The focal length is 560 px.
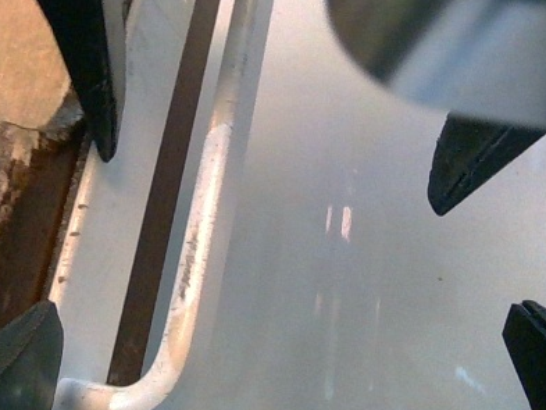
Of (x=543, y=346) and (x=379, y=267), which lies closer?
(x=543, y=346)

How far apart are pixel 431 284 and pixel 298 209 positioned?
81 millimetres

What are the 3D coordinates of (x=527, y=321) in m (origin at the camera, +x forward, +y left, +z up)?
(0.100, -0.044, -0.020)

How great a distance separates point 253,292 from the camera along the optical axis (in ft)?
0.99

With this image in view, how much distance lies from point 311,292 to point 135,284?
15.9 cm

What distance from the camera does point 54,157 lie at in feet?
0.41

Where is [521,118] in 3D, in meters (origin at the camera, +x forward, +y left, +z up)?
(0.053, -0.023, 0.008)

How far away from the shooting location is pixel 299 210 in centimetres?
31.1

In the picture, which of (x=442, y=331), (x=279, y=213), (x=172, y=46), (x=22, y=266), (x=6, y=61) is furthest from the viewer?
(x=279, y=213)

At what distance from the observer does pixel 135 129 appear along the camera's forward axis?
14.9 centimetres

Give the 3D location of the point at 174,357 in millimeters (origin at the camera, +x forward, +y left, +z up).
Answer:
(116, 21, -32)

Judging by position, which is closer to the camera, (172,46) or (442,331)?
(172,46)

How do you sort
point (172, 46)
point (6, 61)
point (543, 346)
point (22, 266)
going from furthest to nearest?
1. point (6, 61)
2. point (172, 46)
3. point (22, 266)
4. point (543, 346)

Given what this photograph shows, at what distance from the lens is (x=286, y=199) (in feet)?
1.04

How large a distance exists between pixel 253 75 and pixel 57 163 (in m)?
0.06

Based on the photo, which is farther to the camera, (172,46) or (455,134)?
(172,46)

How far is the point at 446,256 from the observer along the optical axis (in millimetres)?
278

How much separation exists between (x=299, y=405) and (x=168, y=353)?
172 mm

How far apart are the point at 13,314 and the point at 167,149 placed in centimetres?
6.6

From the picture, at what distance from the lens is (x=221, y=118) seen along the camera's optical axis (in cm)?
13.7

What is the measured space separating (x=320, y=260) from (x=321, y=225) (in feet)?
0.06

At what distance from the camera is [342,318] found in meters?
0.28

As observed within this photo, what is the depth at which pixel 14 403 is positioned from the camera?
3.14 inches
